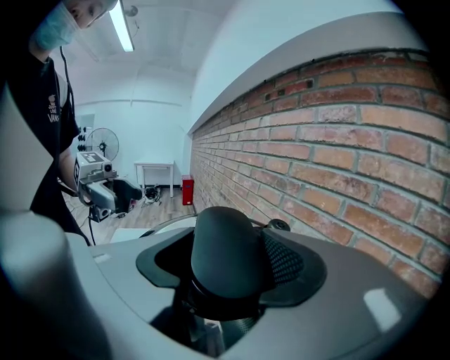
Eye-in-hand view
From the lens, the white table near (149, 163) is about two hundred two centimetres away.
